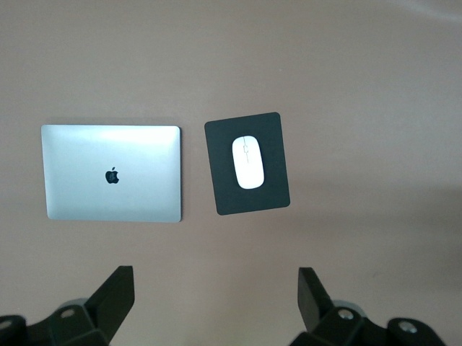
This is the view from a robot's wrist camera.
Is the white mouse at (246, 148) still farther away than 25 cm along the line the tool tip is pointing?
yes
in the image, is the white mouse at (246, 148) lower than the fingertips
No.
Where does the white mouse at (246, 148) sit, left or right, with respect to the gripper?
Hmm, right.
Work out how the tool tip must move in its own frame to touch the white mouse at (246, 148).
It's 3.7 cm right, 8.3 cm up and 43.7 cm forward.
